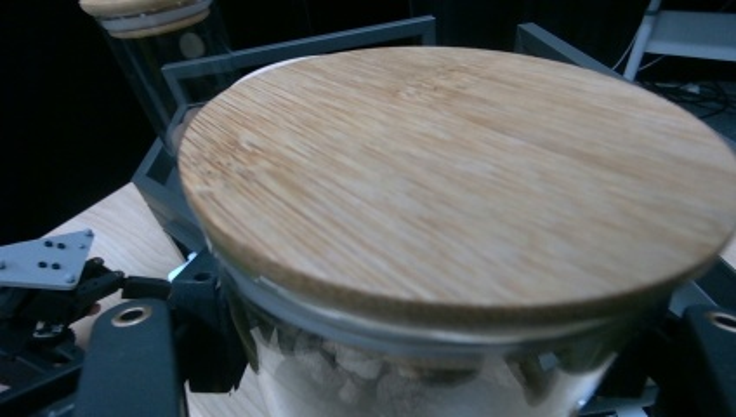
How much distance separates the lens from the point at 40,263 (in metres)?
0.24

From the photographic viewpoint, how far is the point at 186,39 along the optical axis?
0.677 ft

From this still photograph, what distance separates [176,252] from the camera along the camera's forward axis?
0.42 meters

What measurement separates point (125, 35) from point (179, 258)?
27.3cm

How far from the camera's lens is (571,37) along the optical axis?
1.73 m

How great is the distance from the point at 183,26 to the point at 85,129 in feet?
2.69

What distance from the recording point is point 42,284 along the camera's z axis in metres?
0.23

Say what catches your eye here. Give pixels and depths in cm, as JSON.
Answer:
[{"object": "tall jar", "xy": [155, 35], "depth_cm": 19.8}]

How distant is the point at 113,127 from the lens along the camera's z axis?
34.13 inches

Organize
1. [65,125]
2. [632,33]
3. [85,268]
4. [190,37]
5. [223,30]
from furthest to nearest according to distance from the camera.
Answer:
[632,33] > [65,125] > [85,268] > [223,30] > [190,37]

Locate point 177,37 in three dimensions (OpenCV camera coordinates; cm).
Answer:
(-10.3, -9.3, 20.3)

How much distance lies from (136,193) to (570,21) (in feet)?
6.25

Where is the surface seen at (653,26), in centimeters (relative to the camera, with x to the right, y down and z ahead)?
(104.7, -66.2, 137.0)

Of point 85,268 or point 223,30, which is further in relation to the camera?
point 85,268

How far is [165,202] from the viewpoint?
237 millimetres

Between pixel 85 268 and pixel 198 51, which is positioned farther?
pixel 85 268

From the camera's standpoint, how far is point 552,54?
0.25m

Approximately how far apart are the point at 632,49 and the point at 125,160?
1.76m
